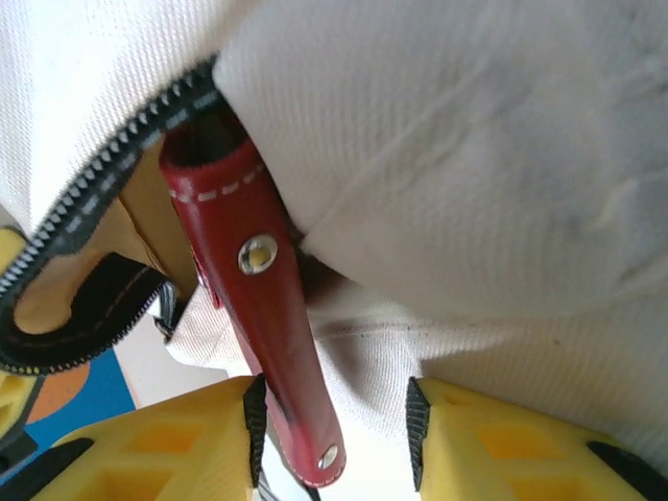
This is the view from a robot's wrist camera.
Input: Is the spot at (145, 341) farther from the camera than the spot at (505, 471)? Write 1 for yes and 0 for no.
Output: 1
Input: What distance is there between the spot at (21, 279) and the spot at (91, 419) (millimetres)?
Output: ~618 mm
Input: the camera and the spot at (21, 279) less than 30 mm apart? Write 1 for yes and 0 for no.
Output: 0
Input: Guess how far the spot at (485, 384) is from the lens. Report lengths in millimetres.
Output: I'd estimate 80 mm.
Input: How far is the spot at (87, 439) from where the picture was taken (millimetres)?
Output: The camera is 64 mm from the spot at (87, 439).
